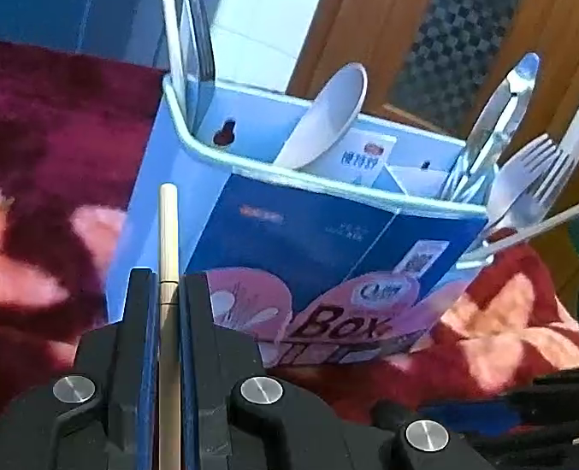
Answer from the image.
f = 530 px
spatial distance the chopstick at (168,331) to the spot at (184,136): 3.1 inches
the chopstick at (168,331) vs the spot at (274,132) closest: The chopstick at (168,331)
the spot at (475,320) depth estimate: 15.4 inches
farther-by the spot at (558,247) vs the spot at (227,134): 45.1 inches
camera-to-spot at (425,242) distance: 8.5 inches
the spot at (469,36) or the spot at (184,136) in front: The spot at (184,136)
direct distance the spot at (469,36)–the spot at (425,242): 55.2 inches
